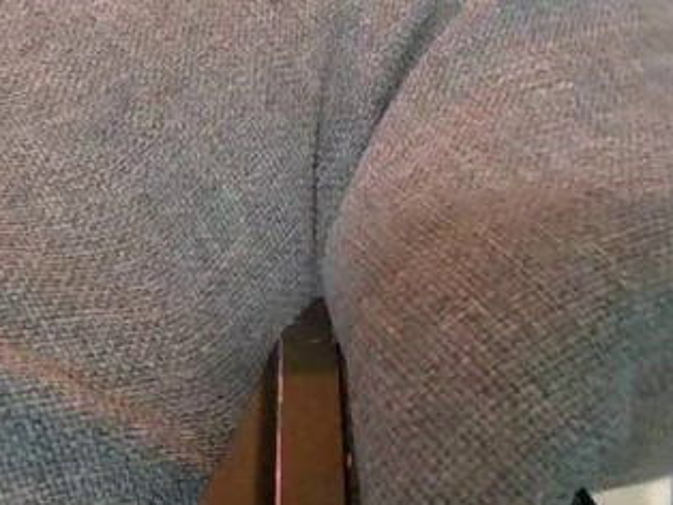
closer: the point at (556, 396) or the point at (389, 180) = point at (556, 396)
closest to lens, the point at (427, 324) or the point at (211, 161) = point at (427, 324)
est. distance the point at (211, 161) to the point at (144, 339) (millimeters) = 26
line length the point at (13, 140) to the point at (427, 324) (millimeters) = 60
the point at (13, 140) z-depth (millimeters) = 104
